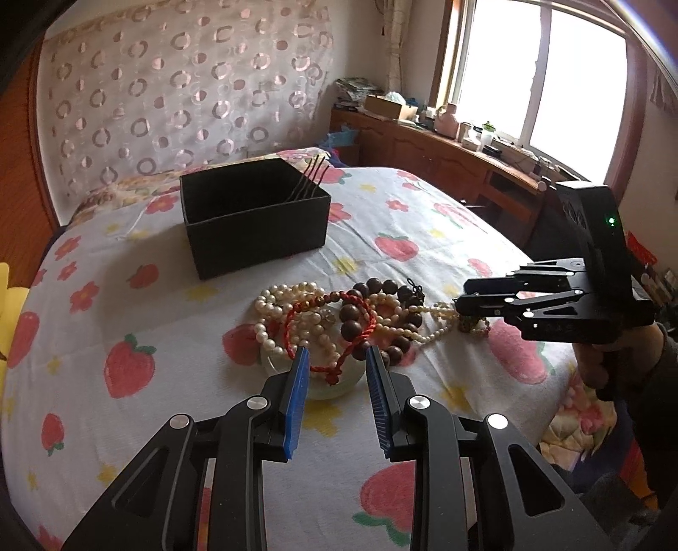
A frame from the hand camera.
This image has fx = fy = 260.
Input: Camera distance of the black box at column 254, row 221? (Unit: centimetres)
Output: 19.7 centimetres, roughly.
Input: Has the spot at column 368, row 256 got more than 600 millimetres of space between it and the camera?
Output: nope
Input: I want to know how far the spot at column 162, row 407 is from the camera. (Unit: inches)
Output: 4.9 inches, roughly.
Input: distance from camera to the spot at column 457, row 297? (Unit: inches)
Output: I'd say 9.2 inches.
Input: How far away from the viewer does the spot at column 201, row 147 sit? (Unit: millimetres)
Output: About 1600 millimetres.
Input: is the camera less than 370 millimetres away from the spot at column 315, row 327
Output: yep
